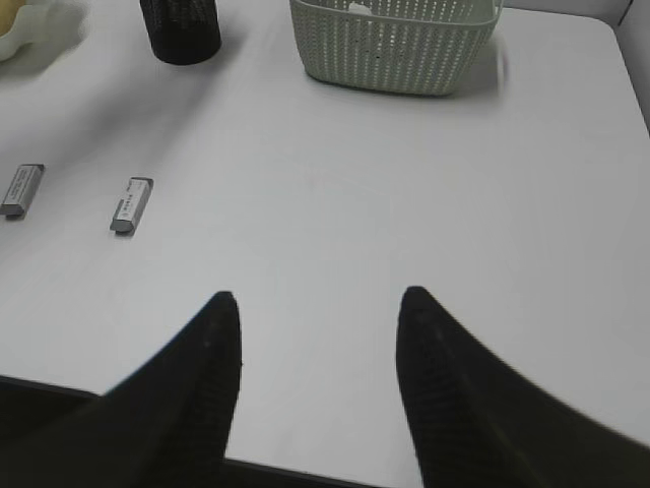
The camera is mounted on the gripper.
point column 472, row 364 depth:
85 millimetres
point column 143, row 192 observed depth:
412 millimetres
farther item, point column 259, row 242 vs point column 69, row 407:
Point column 259, row 242
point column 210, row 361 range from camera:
90 millimetres
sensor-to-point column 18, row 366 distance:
333 millimetres
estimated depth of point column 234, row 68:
533 millimetres
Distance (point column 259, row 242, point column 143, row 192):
106 millimetres
